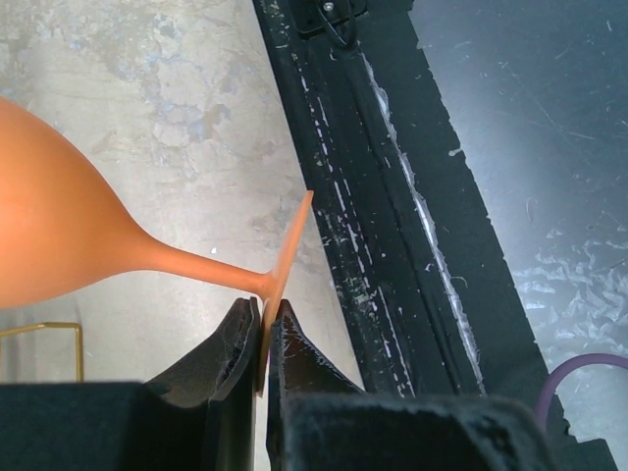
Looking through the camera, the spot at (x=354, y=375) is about 34.2 cm away.
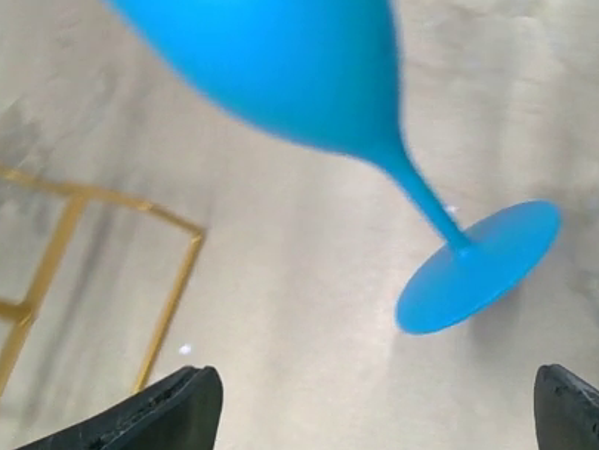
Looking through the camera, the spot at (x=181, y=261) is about 38.2 cm away.
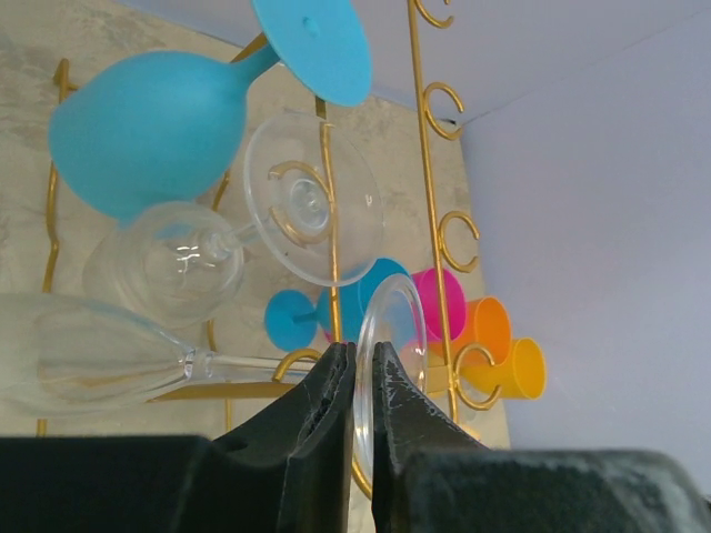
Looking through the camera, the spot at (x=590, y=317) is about 76.9 cm away.
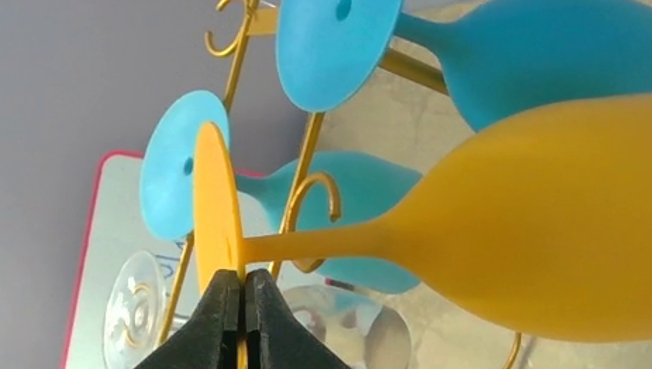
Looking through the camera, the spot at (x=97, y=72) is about 74.2 cm away.
